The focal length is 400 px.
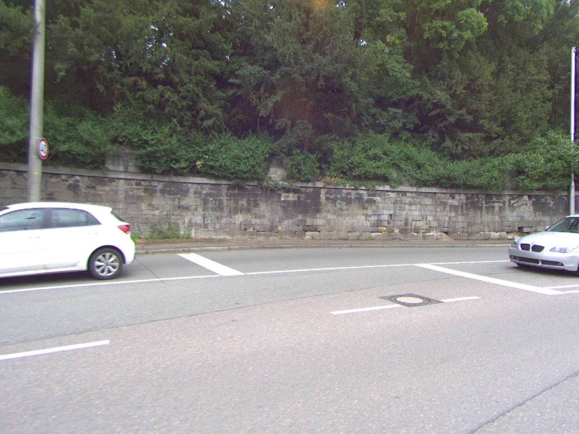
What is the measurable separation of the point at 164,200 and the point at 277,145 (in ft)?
15.2

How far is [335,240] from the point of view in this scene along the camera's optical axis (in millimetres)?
14550

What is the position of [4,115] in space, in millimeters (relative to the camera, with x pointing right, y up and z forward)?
(-8566, 2940, 11888)

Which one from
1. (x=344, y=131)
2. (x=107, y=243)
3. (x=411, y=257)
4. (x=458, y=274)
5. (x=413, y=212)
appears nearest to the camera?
(x=107, y=243)

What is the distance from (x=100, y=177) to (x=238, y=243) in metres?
5.17

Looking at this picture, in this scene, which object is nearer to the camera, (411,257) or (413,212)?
(411,257)

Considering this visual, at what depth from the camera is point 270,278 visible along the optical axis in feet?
26.9

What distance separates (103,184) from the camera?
13370mm

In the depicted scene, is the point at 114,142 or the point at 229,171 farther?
the point at 229,171

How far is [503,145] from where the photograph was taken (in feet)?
61.4

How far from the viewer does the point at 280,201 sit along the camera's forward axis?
15612 millimetres

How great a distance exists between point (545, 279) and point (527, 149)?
41.0ft

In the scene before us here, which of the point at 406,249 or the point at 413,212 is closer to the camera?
the point at 406,249

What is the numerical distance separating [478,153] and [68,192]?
17.4m

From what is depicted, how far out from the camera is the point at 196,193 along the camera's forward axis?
1477cm

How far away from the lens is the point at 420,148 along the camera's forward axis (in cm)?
1742

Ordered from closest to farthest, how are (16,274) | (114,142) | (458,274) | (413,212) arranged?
(16,274) < (458,274) < (114,142) < (413,212)

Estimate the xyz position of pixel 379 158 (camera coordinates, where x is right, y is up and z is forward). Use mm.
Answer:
(3733, 2335, 16540)

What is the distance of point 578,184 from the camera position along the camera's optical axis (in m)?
19.9

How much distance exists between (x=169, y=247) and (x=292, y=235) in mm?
5406

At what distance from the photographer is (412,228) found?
56.2 ft

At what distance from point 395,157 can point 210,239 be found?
854 cm

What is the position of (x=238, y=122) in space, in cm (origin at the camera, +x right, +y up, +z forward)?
(-218, 385, 1684)
